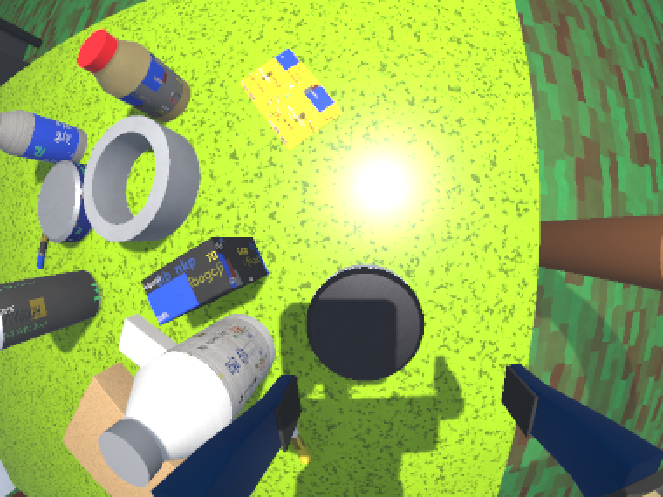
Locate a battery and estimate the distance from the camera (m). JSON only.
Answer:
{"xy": [300, 447], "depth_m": 0.250}

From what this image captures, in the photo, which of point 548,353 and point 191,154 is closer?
point 191,154

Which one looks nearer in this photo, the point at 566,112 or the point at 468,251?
the point at 468,251

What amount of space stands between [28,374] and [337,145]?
0.544 meters

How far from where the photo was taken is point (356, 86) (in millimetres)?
245

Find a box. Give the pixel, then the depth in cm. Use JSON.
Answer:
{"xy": [203, 276], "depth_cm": 18.4}

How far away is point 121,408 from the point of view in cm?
23.5

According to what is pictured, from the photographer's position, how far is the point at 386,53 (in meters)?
0.241

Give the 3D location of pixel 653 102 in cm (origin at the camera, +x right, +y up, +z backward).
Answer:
(153.3, 78.8, -87.1)

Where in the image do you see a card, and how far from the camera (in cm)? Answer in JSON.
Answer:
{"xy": [290, 98], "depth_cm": 25.0}

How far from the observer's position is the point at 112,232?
0.222 m

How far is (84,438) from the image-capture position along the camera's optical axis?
9.55 inches

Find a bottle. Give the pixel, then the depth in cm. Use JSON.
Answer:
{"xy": [187, 396], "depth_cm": 13.7}

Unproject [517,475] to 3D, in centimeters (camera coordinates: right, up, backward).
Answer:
(81.8, -102.5, -100.7)

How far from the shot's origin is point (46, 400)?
0.305 metres

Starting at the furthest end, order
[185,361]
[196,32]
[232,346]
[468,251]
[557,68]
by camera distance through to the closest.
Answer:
[557,68] > [196,32] > [468,251] > [232,346] > [185,361]

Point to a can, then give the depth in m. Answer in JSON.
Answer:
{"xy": [365, 323], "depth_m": 0.215}

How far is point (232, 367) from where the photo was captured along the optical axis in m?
0.181

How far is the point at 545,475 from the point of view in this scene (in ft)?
3.247

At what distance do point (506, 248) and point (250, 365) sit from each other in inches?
8.56

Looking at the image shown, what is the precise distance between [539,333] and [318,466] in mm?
1085

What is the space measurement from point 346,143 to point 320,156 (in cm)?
2.3
